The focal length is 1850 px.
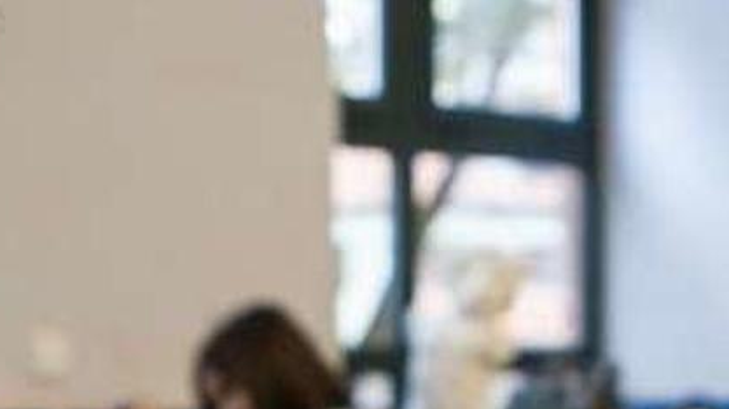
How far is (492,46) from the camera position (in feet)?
15.6

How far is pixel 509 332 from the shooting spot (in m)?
3.88

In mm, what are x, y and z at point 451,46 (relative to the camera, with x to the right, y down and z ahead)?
(214, -389, 4561)

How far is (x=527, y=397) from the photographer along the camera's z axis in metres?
3.63

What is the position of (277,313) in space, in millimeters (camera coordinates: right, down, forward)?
(-130, 162, 2749)

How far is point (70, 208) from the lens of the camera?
3300 millimetres

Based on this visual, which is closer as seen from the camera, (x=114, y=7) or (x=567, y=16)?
(x=114, y=7)

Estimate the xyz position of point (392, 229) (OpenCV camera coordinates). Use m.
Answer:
(0.07, 0.06, 4.36)

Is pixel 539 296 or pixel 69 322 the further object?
pixel 539 296

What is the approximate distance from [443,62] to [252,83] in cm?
101

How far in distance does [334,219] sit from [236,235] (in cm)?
28

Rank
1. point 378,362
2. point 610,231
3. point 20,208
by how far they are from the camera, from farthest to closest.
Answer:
point 610,231, point 378,362, point 20,208

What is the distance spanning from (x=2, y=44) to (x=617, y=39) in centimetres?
224

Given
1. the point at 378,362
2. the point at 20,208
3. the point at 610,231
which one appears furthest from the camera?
the point at 610,231

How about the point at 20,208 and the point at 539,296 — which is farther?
the point at 539,296

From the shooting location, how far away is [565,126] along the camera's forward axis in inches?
194

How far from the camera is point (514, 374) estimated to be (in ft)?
14.3

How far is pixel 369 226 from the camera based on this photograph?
431cm

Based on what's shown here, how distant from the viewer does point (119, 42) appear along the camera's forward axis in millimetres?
3389

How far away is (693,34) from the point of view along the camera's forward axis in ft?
15.9

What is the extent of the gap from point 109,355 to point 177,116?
0.48 metres

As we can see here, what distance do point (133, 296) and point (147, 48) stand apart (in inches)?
18.3

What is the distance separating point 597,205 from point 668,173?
24 cm
